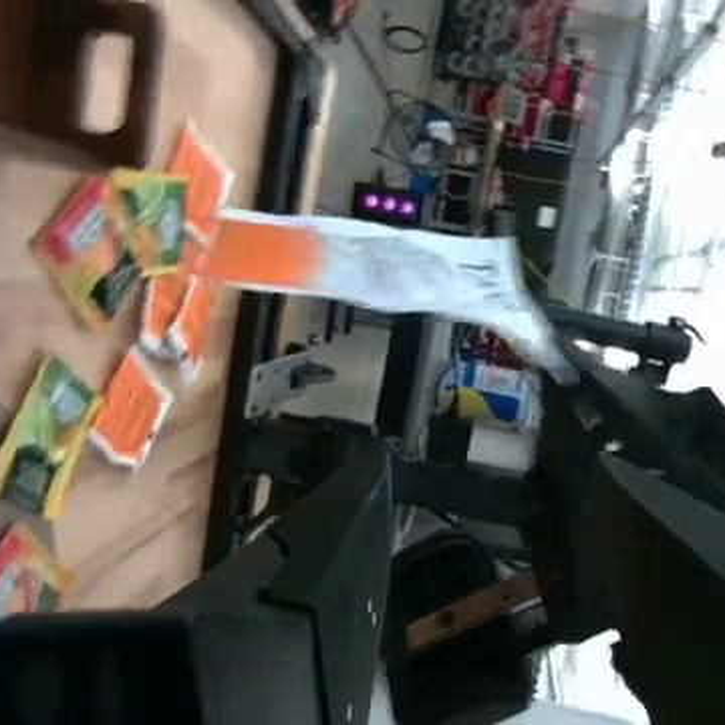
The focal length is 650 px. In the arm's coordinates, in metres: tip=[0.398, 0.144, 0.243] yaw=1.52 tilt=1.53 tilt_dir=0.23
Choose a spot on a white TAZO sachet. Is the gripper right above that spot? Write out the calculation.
White TAZO sachet: pixel (361, 262)
Where the gripper would land: left of the image
Gap right in the image ≈ 0.034 m
Gap up in the image ≈ -0.027 m
Image right, in the arm's axes = (cos(yaw), sin(yaw)) = (cos(1.52), sin(1.52)) = (0.051, 0.999)
Image up, in the arm's axes = (-sin(yaw), cos(yaw)) = (-0.999, 0.051)
Move = gap right * image right + gap up * image up = 0.034 * (0.051, 0.999) + (-0.027) * (-0.999, 0.051) = (0.029, 0.033) m
New position = tip + move = (0.398, 0.144) + (0.029, 0.033) = (0.427, 0.177) m
Length of the move = sqrt(0.029^2 + 0.033^2) = 0.044 m
Lined up (within 0.02 m)? 0.044 >= 0.02, so no
